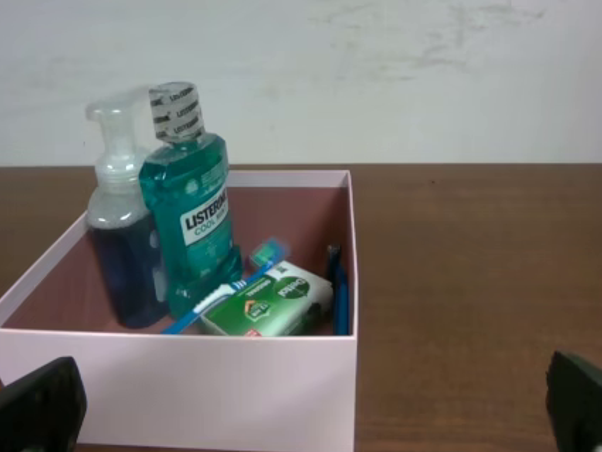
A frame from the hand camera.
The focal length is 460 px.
- From the camera, how far is the surface at x=265, y=398?
[1] 44.4 cm
[2] 23.9 cm
- 2
- From the camera, how far is the surface at x=194, y=325?
[1] 33.4 cm
[2] 67.4 cm
- 1
- From the camera, how far is the surface at x=371, y=31?
[1] 16.5 cm
[2] 29.8 cm
[3] 53.7 cm
[4] 96.7 cm
- 3
